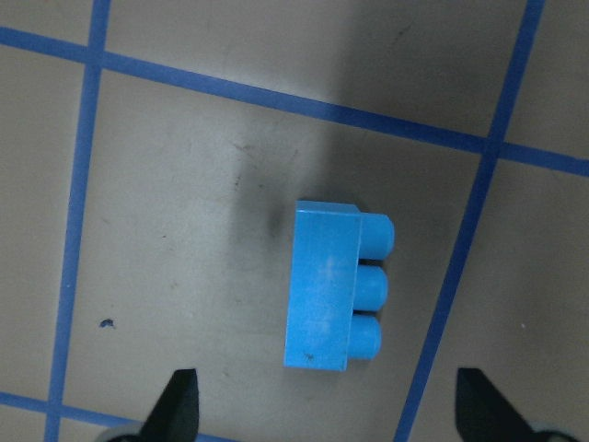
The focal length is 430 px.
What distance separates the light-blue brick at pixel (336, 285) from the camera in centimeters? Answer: roughly 24.0 centimeters
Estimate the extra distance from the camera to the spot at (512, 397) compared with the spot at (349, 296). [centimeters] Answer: roughly 5.1 centimeters
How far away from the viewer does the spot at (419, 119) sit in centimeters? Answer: roughly 24.9 centimeters
